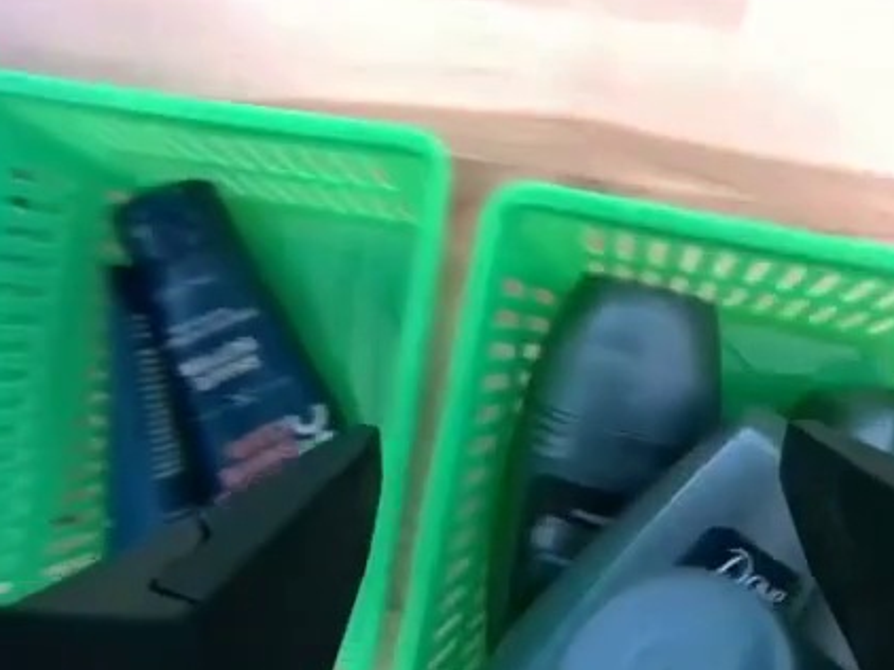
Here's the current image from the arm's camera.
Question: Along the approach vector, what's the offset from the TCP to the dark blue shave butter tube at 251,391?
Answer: 0.066 meters

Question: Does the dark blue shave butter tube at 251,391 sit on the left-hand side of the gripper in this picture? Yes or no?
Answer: yes

